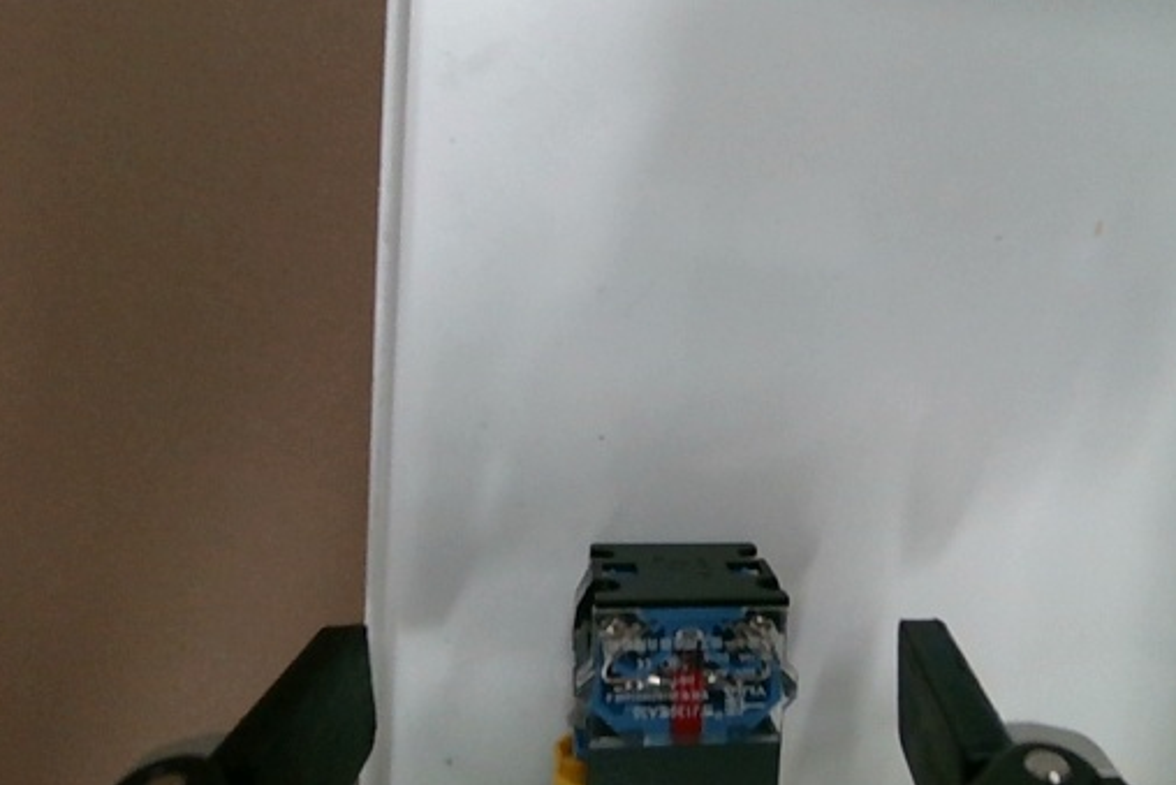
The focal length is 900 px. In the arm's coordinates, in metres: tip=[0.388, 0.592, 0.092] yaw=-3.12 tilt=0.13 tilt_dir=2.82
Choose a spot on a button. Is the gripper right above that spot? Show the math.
Button: pixel (681, 679)
Spot straight below the gripper: (634, 637)
Offset right in the image ≈ 0.006 m
Offset up in the image ≈ 0.003 m
Image right, in the arm's axes = (cos(yaw), sin(yaw)) = (cos(-3.12), sin(-3.12)) = (-1.000, -0.022)
Image up, in the arm's axes = (-sin(yaw), cos(yaw)) = (0.022, -1.000)
Move = offset right × image right + offset up × image up = 0.006 × (-1.000, -0.022) + 0.003 × (0.022, -1.000) = (-0.006, -0.003) m
Goal = tip + move = (0.388, 0.592) + (-0.006, -0.003) = (0.382, 0.589) m
Distance to move = √((-0.006)² + (-0.003)²) = 0.007 m
Lined up (within 0.02 m)? 0.007 < 0.02, so yes
